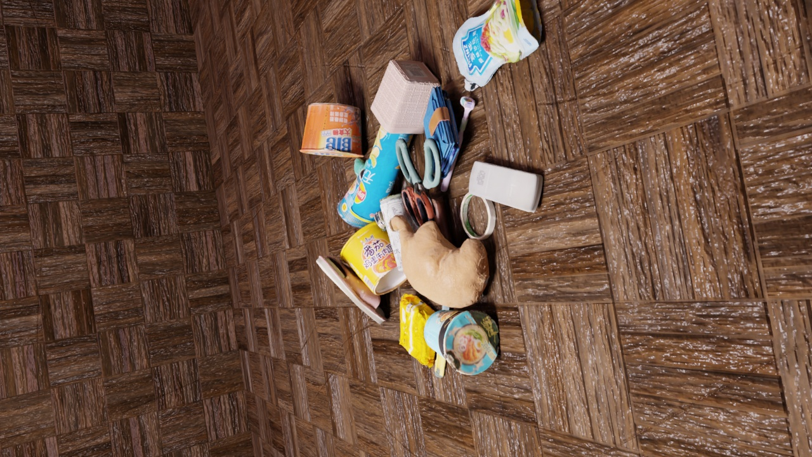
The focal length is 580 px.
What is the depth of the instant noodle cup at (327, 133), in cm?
135.8
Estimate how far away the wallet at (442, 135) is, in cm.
103.4
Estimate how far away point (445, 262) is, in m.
0.997
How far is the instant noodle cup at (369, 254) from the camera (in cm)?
122.4
